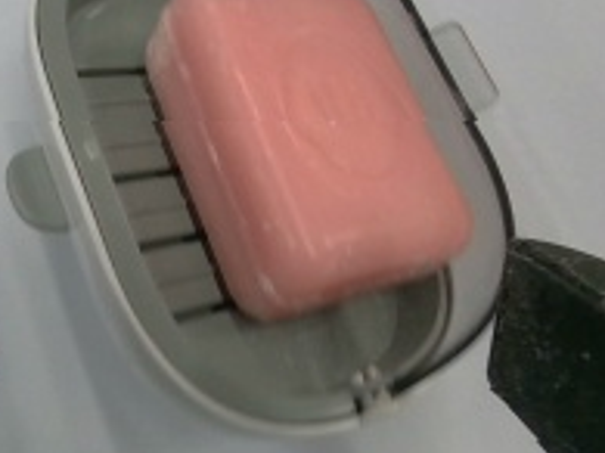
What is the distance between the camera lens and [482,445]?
178 mm

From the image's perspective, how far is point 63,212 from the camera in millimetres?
184

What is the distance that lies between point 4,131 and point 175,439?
0.335 feet

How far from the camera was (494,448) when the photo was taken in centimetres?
17.8

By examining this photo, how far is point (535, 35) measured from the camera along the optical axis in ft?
0.714

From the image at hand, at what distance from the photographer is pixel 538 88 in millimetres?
212

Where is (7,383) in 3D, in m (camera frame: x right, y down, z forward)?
(-0.078, 0.042, 0.167)

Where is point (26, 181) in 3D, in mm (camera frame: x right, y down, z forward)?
(-80, -13, 186)

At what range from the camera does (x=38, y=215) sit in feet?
0.600

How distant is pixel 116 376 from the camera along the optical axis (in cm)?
17.1

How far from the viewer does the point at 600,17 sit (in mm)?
222

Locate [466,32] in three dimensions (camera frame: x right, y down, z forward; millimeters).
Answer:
(48, -58, 216)

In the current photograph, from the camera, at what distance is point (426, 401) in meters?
0.179
